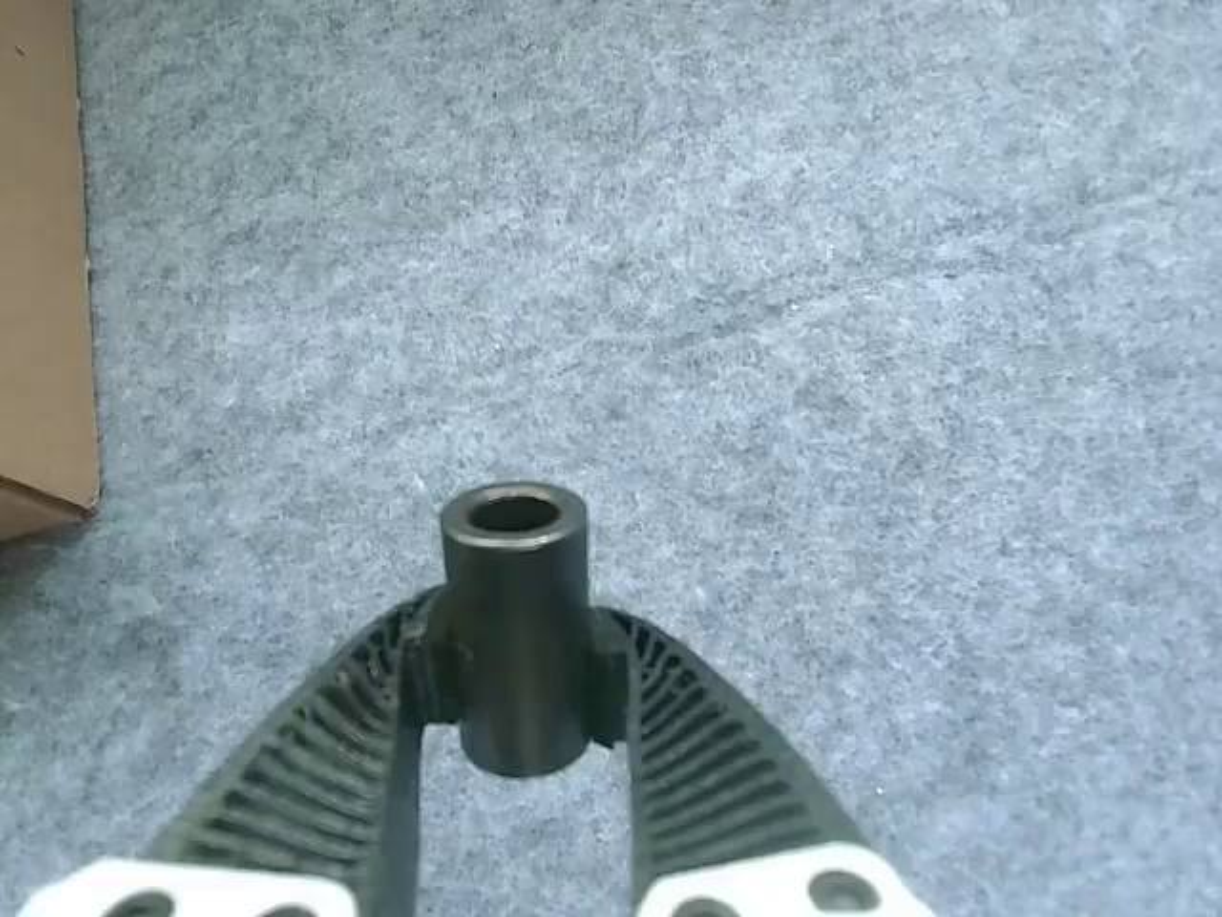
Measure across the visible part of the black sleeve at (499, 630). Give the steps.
Physical size ~ 2.0 cm
Edge pixels: (428, 630), (590, 630)
Apparent size = 590 - 428 = 162 px
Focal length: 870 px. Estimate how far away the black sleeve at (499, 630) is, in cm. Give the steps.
Depth = focal length * physical size / apparent size = 870 * 2.0 / 162 = 10.7 cm
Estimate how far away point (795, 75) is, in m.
0.20
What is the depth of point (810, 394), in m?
0.18
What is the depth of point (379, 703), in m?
0.10
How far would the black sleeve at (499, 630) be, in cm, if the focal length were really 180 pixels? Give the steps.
Depth = focal length * physical size / apparent size = 180 * 2.0 / 162 = 2.2 cm
